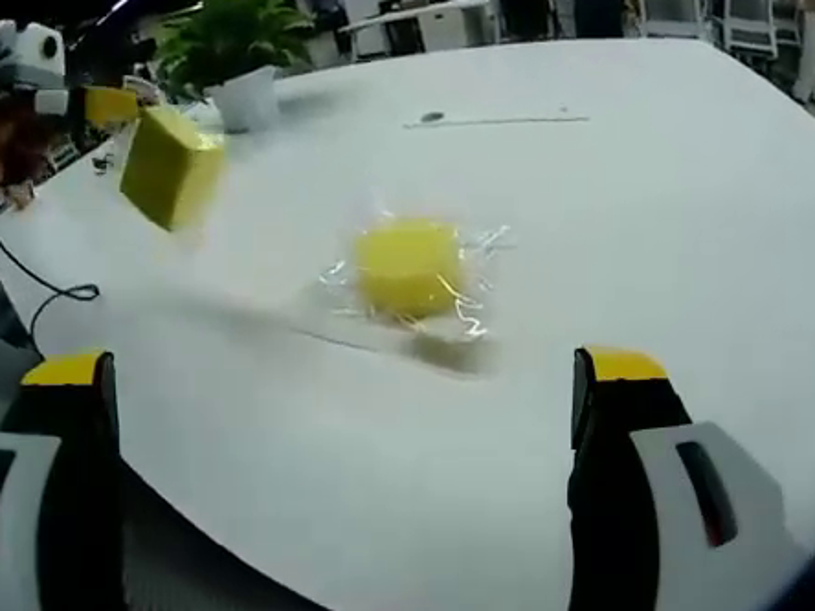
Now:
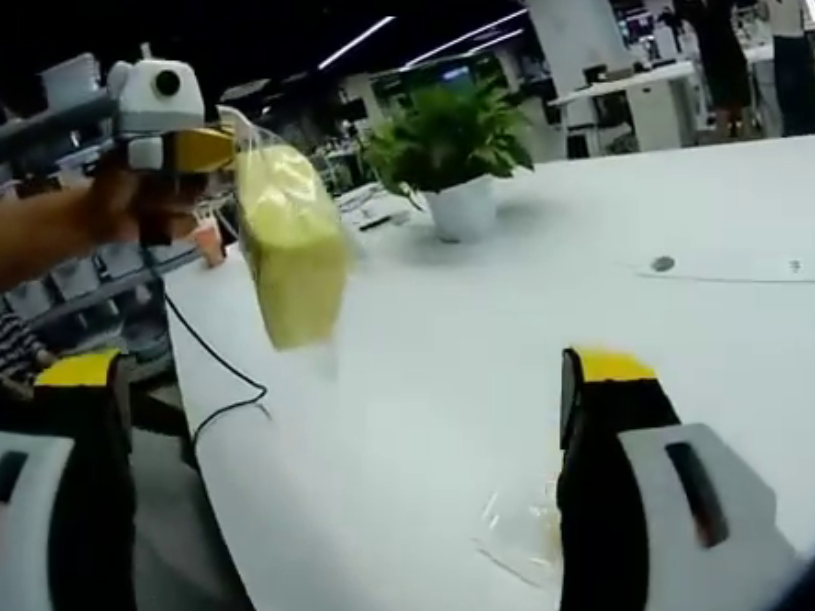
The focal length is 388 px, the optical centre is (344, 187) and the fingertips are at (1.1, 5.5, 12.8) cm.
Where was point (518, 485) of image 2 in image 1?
[313, 273]
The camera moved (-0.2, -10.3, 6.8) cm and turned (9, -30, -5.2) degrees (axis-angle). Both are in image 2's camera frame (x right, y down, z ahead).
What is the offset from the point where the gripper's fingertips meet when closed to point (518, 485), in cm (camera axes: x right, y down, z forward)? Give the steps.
Match in image 1: (313, 273)
Lens distortion: too large to triangulate
Depth by eye ≈ 21.7 cm
Right of the camera ≈ 13.9 cm
Down from the camera ≈ 23.8 cm
Offset = (right, down, depth) - fingertips = (13.9, 23.8, 21.7) - (1.1, 5.5, 12.8) = (12.8, 18.3, 8.9) cm
Is that point where the fingertips would close? no
